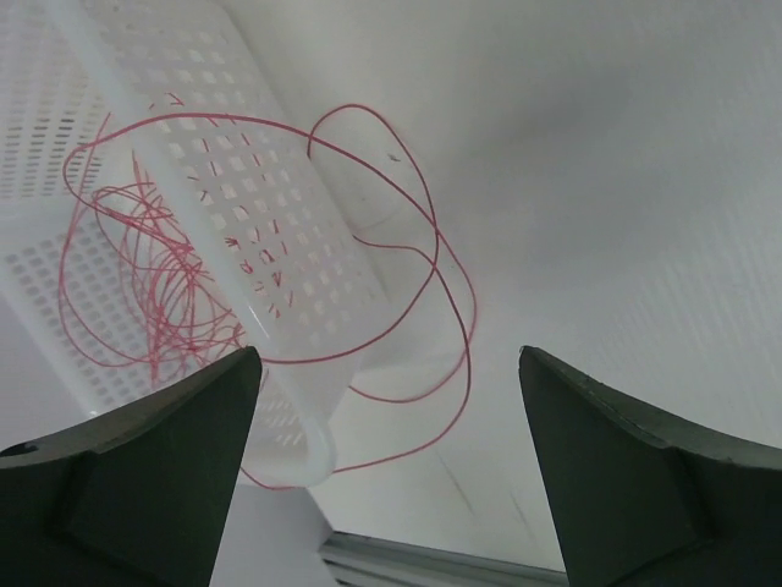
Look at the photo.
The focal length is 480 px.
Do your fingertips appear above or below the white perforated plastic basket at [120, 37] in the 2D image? below
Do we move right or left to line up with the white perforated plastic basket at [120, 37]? left
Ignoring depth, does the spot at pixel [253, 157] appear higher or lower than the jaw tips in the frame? higher
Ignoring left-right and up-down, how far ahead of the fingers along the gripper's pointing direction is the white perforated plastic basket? approximately 3.8 inches
